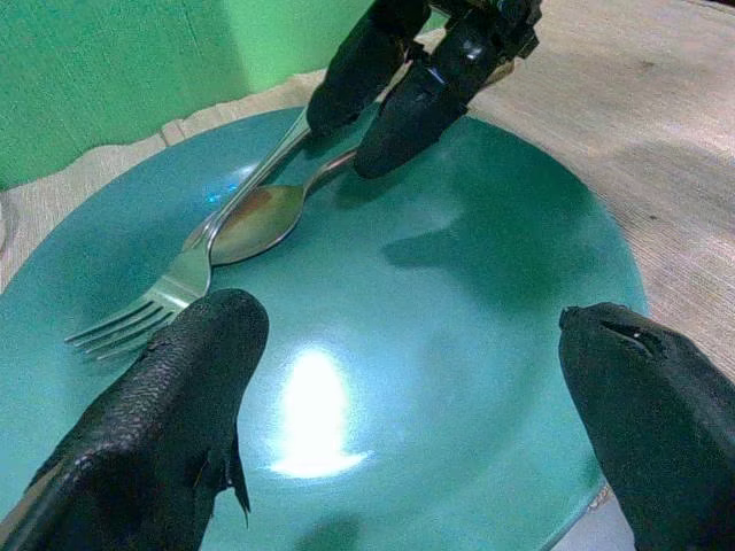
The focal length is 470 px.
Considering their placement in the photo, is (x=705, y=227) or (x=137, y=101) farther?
(x=137, y=101)

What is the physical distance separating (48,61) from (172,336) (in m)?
0.270

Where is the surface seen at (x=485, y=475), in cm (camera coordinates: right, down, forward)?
(3.2, 5.6, 13.1)

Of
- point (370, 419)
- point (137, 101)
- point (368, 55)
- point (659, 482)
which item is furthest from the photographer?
point (137, 101)

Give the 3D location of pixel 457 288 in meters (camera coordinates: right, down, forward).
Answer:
(0.034, 0.005, 0.186)

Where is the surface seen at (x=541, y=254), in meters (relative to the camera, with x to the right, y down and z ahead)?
(0.066, -0.008, 0.181)

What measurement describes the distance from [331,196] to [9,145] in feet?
0.669

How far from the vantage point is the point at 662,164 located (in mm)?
221

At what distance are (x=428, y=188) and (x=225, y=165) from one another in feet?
0.332

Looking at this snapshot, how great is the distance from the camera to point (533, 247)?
18.5cm

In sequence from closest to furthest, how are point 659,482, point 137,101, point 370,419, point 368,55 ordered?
1. point 659,482
2. point 370,419
3. point 368,55
4. point 137,101

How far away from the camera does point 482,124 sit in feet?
0.702

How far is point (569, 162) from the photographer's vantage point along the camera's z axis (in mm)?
230

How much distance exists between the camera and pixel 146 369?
68 millimetres

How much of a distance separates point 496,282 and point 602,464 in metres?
0.104

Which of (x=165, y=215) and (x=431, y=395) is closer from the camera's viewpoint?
(x=431, y=395)

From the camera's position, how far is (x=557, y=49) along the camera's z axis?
302 mm

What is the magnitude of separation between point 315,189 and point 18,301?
0.425 ft

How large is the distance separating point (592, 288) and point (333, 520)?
0.112 meters

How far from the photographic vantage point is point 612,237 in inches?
6.56

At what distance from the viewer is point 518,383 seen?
0.500ft

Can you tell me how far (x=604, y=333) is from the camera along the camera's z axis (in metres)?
0.084

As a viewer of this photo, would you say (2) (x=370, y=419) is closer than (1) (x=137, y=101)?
Yes
